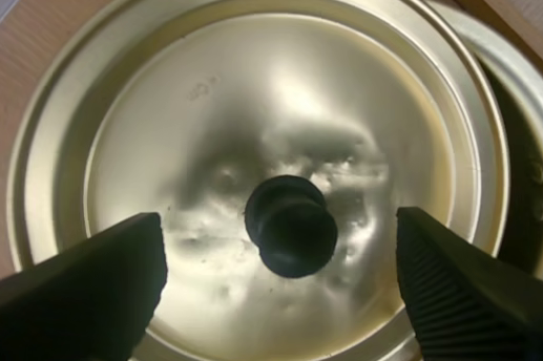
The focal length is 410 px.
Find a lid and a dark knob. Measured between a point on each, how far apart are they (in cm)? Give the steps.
Lid: pixel (245, 68), depth ≈ 13.5 cm
Dark knob: pixel (292, 228), depth ≈ 11.6 cm
Offset across the image ≈ 5.1 cm
Depth offset = 13.5 - 11.6 = 1.9 cm
Distance = sqrt(offset across the image^2 + depth offset^2) = sqrt(5.1^2 + 1.9^2) = 5.4 cm
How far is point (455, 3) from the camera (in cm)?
20.9
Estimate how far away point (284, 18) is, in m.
0.132
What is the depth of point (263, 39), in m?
0.133
